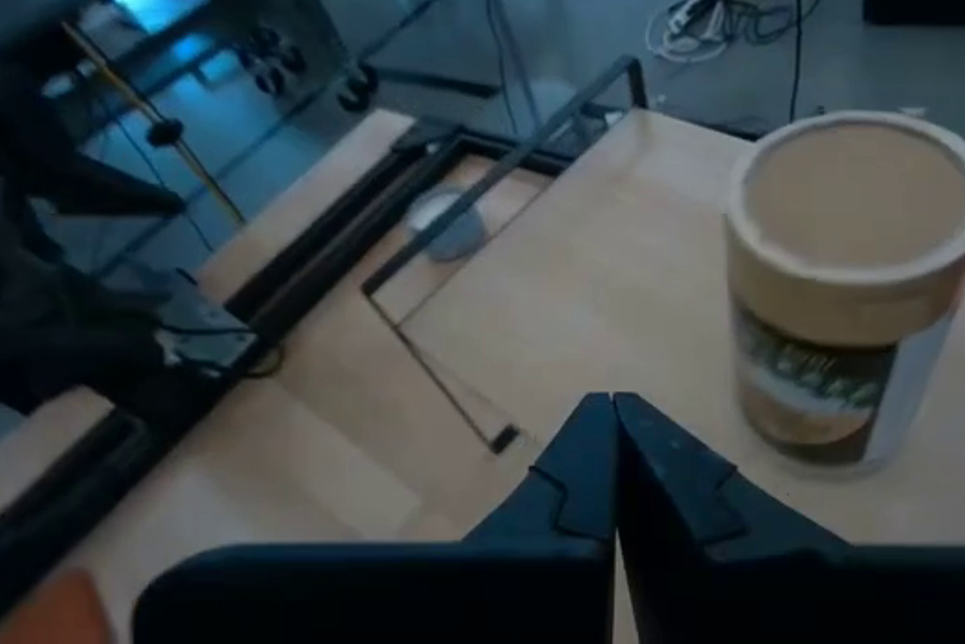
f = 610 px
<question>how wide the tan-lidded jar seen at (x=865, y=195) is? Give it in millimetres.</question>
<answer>58 mm</answer>
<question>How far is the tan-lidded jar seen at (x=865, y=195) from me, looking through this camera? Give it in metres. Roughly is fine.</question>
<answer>0.15 m</answer>
